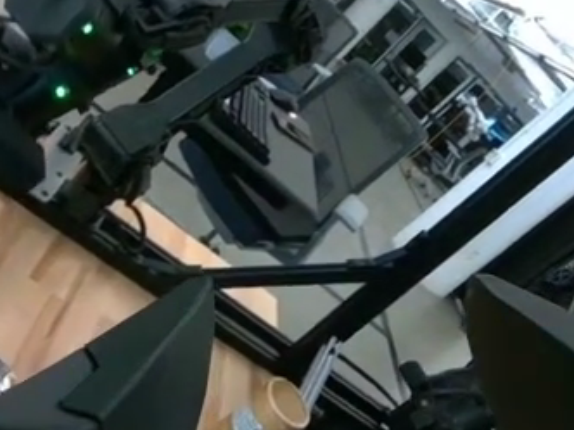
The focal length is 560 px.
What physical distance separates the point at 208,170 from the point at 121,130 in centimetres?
134.7

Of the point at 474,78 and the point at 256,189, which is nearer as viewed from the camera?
the point at 256,189

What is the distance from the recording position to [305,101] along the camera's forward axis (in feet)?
7.22

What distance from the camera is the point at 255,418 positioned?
567 mm

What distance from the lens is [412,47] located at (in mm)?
4947

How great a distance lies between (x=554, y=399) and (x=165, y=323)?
56mm

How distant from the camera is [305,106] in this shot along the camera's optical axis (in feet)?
7.15

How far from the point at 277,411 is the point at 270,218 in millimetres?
1291

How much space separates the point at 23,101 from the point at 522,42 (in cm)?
525.6

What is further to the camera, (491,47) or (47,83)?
(491,47)

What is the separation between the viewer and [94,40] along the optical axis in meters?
0.43

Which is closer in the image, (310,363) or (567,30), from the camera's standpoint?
(310,363)

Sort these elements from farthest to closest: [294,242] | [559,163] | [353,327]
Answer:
[294,242] > [353,327] > [559,163]

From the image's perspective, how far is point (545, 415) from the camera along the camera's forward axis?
0.08 meters

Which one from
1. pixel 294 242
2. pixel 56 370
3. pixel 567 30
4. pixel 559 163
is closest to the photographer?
pixel 56 370

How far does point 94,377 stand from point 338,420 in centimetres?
83.1

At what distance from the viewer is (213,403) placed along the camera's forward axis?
67.0 cm

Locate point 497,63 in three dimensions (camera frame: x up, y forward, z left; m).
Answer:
(1.376, 4.994, -1.898)

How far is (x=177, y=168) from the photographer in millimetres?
2827

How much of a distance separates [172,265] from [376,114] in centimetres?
157.2

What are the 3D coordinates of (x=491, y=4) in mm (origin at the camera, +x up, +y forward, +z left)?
(1897, 4946, -1841)

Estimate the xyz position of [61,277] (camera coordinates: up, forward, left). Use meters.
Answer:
(-0.069, 0.627, 0.252)

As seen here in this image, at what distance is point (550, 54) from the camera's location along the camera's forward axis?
4873mm
